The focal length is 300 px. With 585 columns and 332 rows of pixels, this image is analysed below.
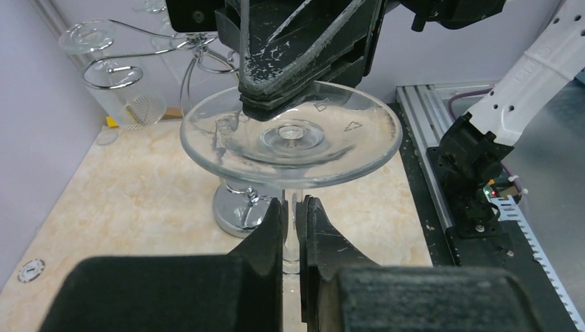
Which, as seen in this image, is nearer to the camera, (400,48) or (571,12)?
(571,12)

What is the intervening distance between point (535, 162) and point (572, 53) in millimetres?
296

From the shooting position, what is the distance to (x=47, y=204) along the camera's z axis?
59.5cm

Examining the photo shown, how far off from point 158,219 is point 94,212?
0.456 feet

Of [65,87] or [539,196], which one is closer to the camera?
[539,196]

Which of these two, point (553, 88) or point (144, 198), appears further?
point (144, 198)

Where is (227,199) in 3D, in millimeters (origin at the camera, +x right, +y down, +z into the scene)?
(-119, 62, 558)

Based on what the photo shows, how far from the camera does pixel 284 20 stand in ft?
0.451

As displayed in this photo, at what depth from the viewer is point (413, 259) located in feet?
0.112

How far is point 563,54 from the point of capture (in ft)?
1.132

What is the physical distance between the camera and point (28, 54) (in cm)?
57.5

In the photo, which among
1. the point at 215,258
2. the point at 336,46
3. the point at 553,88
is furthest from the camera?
the point at 553,88

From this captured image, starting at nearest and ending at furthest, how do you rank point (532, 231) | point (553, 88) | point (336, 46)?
point (336, 46), point (553, 88), point (532, 231)

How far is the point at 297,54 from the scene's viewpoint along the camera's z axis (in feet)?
0.387

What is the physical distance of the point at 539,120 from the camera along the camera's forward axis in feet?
2.088

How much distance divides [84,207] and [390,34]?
0.729m

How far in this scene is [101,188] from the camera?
24.81 inches

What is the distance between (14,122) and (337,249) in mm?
692

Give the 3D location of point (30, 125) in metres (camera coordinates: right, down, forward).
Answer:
(-0.494, -0.076, 0.571)

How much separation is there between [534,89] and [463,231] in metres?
0.229

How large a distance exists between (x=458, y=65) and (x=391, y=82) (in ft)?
0.519

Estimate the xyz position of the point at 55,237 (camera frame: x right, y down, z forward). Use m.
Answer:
(-0.439, 0.132, 0.562)

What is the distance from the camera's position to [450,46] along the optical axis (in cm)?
66.9
